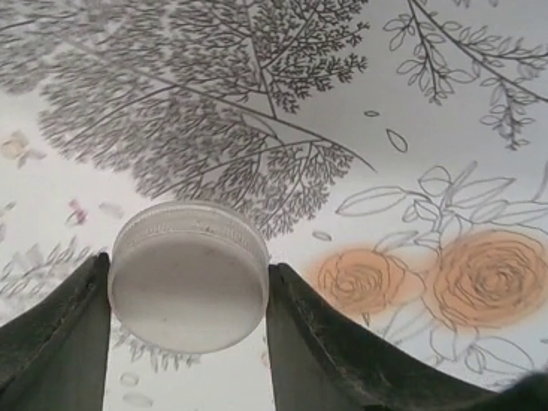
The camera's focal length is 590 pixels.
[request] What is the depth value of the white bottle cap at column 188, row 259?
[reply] 0.133 metres
